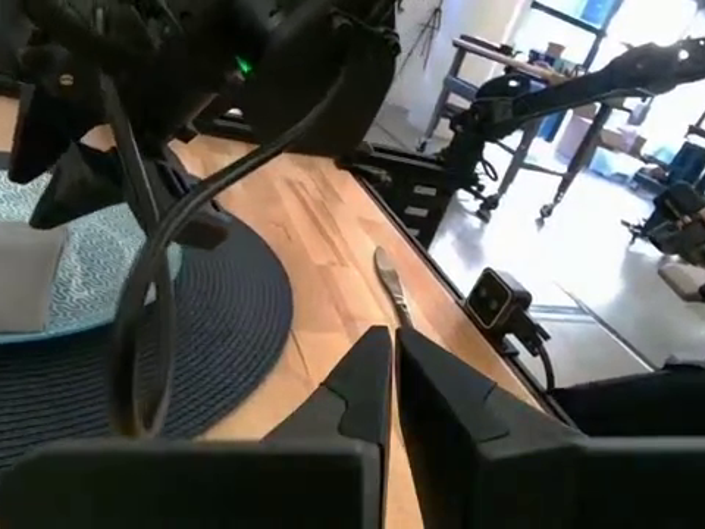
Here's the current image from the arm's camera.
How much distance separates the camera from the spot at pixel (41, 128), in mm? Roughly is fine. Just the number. 269
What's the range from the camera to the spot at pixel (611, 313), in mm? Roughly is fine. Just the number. 2152
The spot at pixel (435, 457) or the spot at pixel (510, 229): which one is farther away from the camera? spot at pixel (510, 229)
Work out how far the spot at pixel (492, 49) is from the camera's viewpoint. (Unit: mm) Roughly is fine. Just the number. 2982
